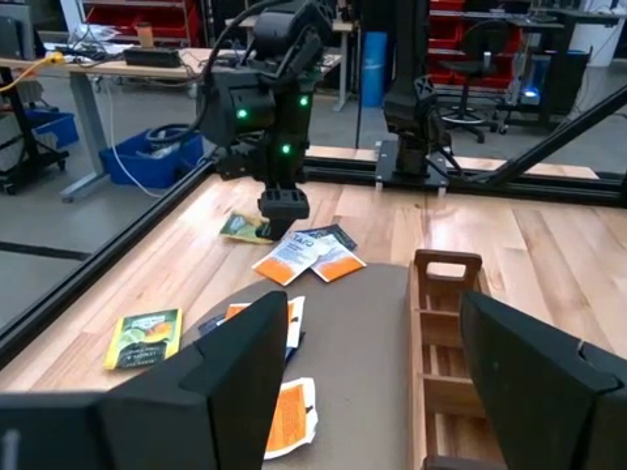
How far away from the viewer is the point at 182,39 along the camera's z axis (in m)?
4.408

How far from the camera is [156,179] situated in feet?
8.684

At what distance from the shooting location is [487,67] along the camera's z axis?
3.431 m

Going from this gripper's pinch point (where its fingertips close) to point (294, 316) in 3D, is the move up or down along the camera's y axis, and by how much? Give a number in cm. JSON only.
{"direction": "down", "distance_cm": 6.0}

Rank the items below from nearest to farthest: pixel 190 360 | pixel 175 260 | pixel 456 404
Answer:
pixel 190 360, pixel 456 404, pixel 175 260

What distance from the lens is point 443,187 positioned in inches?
27.53

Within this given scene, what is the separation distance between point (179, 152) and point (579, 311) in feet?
8.688

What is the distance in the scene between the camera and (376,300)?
474mm

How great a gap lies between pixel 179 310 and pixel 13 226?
2.371m

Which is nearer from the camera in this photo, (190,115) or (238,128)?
(238,128)

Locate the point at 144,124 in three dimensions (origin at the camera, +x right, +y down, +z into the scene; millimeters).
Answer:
(-1318, -863, 3383)

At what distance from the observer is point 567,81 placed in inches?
136.91

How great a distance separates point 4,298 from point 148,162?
1.103 metres

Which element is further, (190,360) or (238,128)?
(238,128)

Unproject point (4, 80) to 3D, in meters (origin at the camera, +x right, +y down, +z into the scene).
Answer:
(-1.663, -0.835, 2.367)

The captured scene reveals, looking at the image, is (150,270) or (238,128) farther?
(150,270)

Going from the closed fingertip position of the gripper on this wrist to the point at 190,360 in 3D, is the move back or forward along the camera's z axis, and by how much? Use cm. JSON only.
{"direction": "back", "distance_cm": 3.9}

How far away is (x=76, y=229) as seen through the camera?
7.529 feet

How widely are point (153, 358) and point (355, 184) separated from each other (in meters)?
0.460

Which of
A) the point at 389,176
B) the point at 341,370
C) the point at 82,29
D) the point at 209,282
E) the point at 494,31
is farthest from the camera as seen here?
the point at 494,31

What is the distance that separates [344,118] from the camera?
3.770m

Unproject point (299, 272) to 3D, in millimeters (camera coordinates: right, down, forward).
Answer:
(-16, 44, 507)

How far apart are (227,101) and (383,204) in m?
0.321

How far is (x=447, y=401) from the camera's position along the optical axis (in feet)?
1.081

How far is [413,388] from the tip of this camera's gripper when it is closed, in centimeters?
23.7

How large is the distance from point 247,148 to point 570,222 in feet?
1.619

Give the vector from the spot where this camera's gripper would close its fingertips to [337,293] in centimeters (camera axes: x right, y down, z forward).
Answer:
(1.2, 4.7, 37.8)
